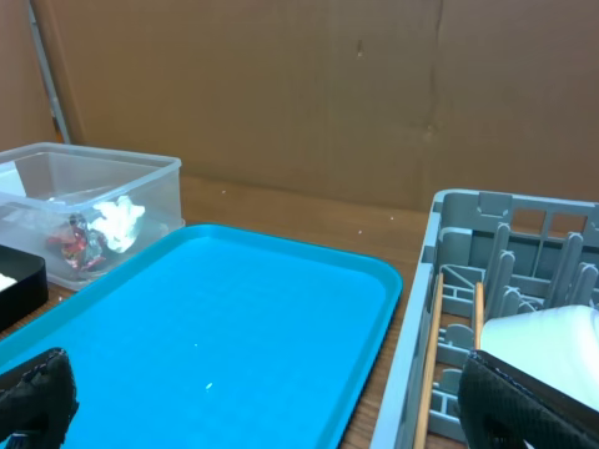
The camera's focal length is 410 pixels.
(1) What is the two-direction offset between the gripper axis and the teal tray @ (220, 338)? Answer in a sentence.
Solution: In the tool frame, pointing the fingers straight at the teal tray @ (220, 338) calls for a shift of 0.043 m to the left and 0.182 m down.
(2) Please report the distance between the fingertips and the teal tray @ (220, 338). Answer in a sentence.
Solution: Measured at the fingertips, my distance to the teal tray is 0.293 m.
